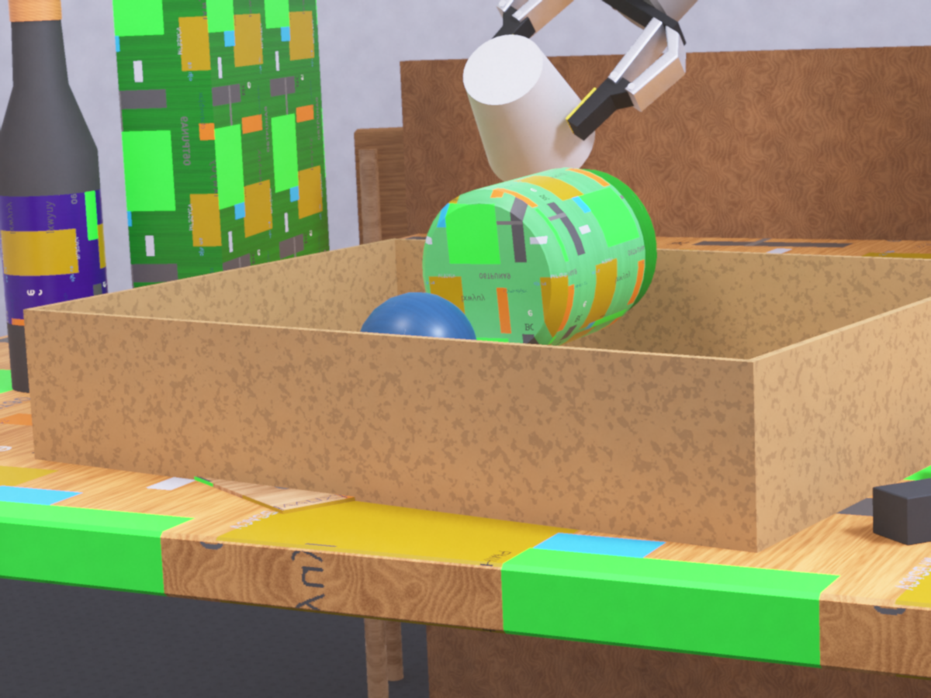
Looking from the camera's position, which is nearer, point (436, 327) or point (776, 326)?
point (436, 327)

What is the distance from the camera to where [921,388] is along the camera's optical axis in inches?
36.77

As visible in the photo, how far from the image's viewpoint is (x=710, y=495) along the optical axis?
822 mm

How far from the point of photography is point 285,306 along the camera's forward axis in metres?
1.188

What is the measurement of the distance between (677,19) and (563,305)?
35.2 cm

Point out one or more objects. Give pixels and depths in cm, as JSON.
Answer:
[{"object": "cup", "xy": [522, 109], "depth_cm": 126.7}, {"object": "jar", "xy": [542, 256], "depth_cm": 102.0}]

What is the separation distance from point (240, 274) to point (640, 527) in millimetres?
383

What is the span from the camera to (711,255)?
1143 millimetres

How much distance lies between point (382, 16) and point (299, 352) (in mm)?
3476

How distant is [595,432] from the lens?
84.8cm

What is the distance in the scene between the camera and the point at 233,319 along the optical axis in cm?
115.2

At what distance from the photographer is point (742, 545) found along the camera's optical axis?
0.817 m

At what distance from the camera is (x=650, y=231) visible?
3.581 ft

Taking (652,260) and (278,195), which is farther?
(278,195)

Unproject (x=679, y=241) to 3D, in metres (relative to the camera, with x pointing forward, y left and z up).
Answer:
(1.831, -0.186, 0.093)

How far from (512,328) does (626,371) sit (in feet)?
0.687

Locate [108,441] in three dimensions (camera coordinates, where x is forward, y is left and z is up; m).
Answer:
(1.012, 0.172, -0.045)

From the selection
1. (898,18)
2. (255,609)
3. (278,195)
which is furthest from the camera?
(898,18)
